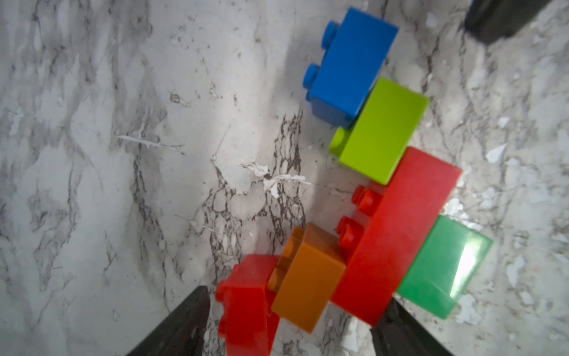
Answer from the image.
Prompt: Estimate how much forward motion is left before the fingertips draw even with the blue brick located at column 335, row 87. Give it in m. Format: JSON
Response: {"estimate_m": 0.019}

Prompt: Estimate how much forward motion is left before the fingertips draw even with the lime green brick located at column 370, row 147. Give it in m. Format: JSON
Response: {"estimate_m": 0.007}

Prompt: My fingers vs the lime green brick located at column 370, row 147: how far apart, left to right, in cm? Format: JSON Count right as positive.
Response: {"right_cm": 3.0}

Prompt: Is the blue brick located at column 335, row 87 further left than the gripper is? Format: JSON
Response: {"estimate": false}

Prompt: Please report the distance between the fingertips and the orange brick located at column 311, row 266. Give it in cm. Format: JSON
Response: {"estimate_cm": 2.8}

